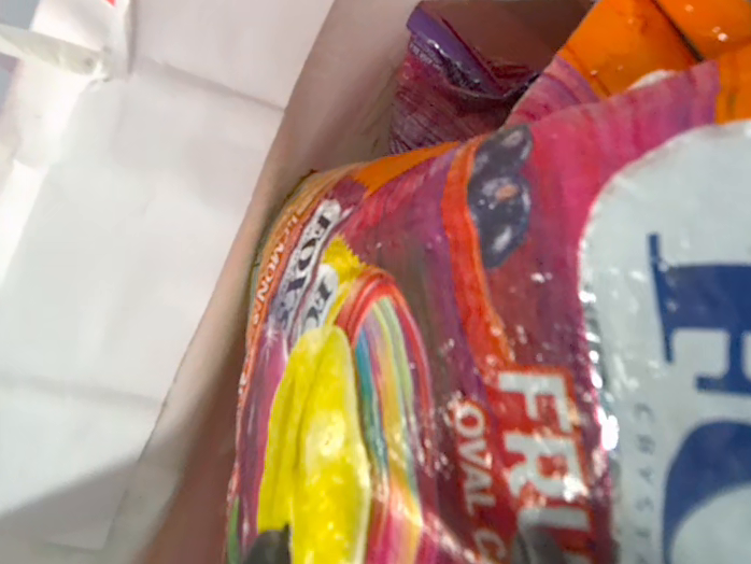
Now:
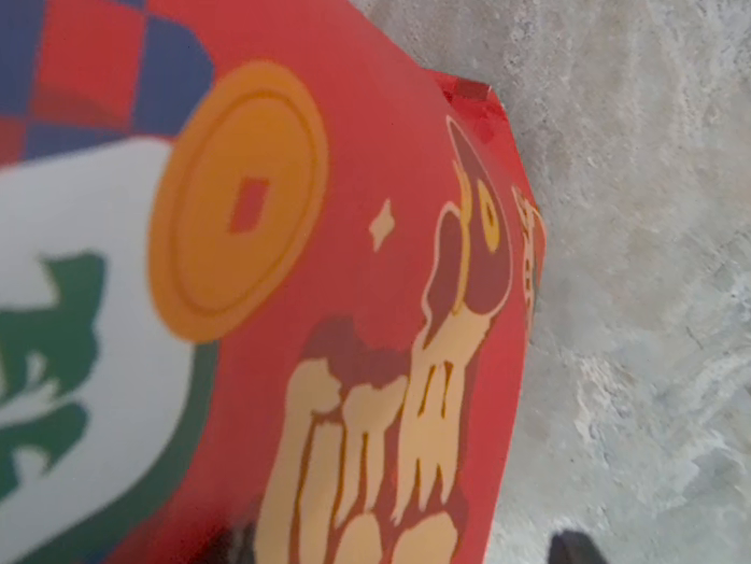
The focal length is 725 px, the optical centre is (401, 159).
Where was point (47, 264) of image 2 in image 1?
moved
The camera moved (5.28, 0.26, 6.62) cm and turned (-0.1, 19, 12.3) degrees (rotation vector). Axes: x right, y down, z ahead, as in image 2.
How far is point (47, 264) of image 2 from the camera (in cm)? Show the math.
Same point in image 1: it moved, so can't triangulate
Depth ~ 6.1 cm
